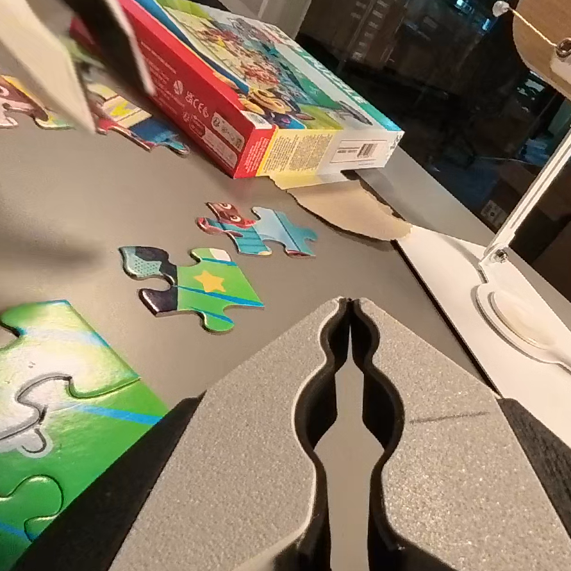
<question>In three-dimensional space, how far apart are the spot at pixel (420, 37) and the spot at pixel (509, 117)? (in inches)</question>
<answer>36.9 in</answer>
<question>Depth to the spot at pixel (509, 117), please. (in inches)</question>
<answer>About 164.6 in.</answer>
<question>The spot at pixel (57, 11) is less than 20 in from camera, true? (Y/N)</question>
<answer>Y</answer>
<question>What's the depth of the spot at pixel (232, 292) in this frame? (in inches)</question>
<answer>It's about 10.5 in away.</answer>
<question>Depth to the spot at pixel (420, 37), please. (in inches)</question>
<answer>162.8 in.</answer>
